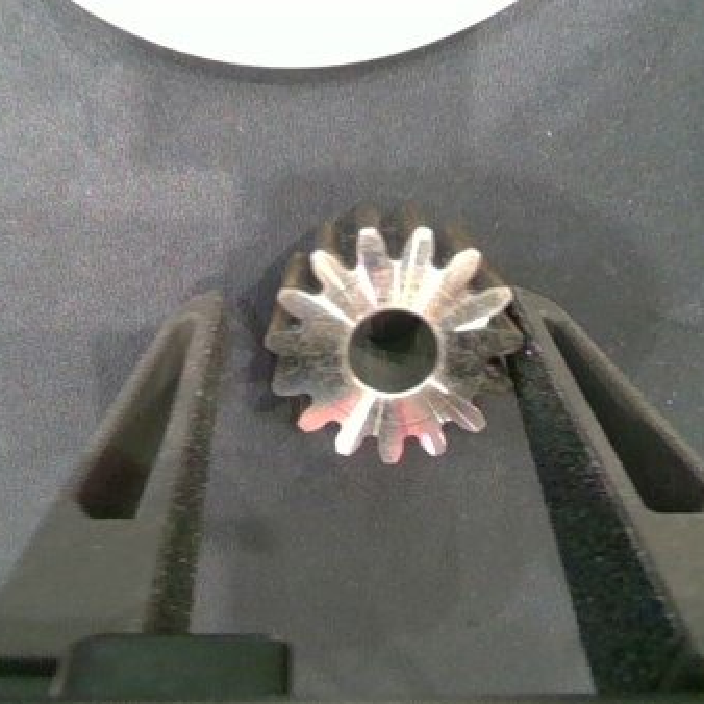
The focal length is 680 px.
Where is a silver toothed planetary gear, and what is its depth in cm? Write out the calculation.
Location: (425, 350)
Edges: (285, 271), (477, 392)
Apparent size = sqrt((477 - 285)^2 + (392 - 271)^2) = 227 px
Actual size ≈ 3.8 cm
Distance from the camera = focal length * actual size / apparent size = 680 * 3.8 / 227 = 11.4 cm
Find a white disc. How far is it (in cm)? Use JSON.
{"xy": [273, 17], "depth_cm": 11.2}
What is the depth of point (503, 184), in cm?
12.5
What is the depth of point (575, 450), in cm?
8.7
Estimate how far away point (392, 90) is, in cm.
12.0
